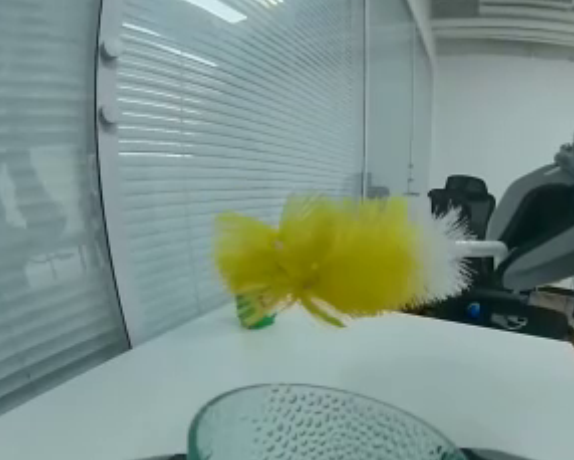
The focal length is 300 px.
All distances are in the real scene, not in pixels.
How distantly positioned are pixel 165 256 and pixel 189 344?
0.179 metres

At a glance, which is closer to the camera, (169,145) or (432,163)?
(169,145)

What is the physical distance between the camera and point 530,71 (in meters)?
2.517

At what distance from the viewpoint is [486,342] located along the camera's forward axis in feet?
1.242

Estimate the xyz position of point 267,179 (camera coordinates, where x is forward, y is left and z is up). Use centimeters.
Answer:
(77.8, 4.8, 12.6)

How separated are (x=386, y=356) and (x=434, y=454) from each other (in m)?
0.329

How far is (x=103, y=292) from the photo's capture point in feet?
1.404

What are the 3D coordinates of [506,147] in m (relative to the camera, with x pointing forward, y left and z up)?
(2.727, -2.217, 0.971)

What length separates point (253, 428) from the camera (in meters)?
0.085

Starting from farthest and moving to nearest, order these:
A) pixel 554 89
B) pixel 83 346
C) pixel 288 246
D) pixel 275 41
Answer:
pixel 554 89 > pixel 275 41 > pixel 83 346 > pixel 288 246

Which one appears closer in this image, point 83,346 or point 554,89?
point 83,346

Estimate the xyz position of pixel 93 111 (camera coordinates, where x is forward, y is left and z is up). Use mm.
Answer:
(409, 275, 179)

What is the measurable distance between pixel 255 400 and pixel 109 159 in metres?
0.446

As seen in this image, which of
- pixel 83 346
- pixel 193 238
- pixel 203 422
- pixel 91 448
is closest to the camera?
pixel 203 422

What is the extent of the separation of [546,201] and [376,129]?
55.65 inches

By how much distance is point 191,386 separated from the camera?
1.014 ft

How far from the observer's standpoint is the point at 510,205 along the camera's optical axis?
7.95 inches

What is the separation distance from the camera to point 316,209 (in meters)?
0.125

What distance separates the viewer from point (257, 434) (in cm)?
8.5

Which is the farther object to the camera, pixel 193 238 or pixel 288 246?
pixel 193 238

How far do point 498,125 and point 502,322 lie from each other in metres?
2.494

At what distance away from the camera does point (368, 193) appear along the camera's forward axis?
56.23 inches

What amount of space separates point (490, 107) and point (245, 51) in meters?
3.160
